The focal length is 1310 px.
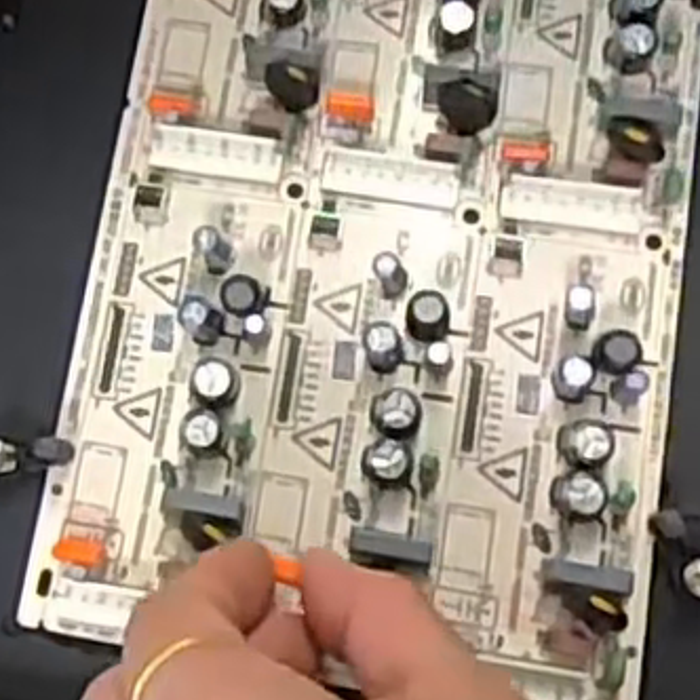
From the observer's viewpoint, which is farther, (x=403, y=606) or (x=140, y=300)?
(x=140, y=300)

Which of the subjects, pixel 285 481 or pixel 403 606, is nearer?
pixel 403 606

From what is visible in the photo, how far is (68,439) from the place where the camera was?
304 mm

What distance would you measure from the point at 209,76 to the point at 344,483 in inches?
4.08

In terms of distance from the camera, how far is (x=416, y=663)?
23.1 cm

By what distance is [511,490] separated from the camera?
0.988 feet

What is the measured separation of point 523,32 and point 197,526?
0.141 meters

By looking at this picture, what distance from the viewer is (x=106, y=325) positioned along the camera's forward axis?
309mm

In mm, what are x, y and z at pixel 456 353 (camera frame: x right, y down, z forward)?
(24, 0, 306)

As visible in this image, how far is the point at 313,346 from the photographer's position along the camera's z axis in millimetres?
307

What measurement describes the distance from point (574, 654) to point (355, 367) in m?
0.078

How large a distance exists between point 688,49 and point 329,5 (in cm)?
8.7

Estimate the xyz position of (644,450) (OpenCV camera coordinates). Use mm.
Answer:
(65, 22, 300)

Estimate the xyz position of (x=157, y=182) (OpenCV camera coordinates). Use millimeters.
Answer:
(-46, -40, 311)

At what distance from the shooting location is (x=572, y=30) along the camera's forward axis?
0.316m

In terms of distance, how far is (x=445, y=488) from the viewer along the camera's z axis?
0.990 feet

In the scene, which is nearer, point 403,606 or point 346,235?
point 403,606

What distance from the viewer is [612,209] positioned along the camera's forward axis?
306 millimetres

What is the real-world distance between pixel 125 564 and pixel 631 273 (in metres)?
0.133

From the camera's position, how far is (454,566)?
299mm

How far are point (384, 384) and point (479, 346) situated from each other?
2.4 centimetres
